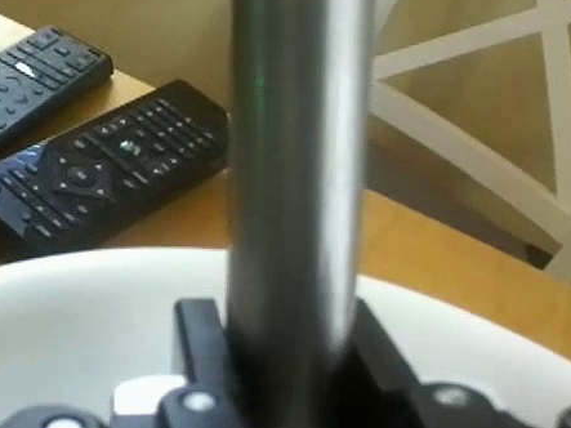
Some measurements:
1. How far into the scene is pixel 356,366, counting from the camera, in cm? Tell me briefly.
The camera sees pixel 356,366 at a depth of 14.8 centimetres.
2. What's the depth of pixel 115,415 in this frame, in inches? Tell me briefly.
In camera coordinates, pixel 115,415 has a depth of 5.2 inches.
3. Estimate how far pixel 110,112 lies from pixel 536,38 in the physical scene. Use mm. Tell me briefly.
The actual distance between pixel 536,38 and pixel 110,112 is close to 723 millimetres.
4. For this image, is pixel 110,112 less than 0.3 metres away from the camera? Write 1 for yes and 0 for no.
0
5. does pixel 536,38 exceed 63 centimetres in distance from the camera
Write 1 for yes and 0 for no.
1
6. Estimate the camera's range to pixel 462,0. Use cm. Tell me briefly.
Pixel 462,0 has a depth from the camera of 113.2 centimetres.
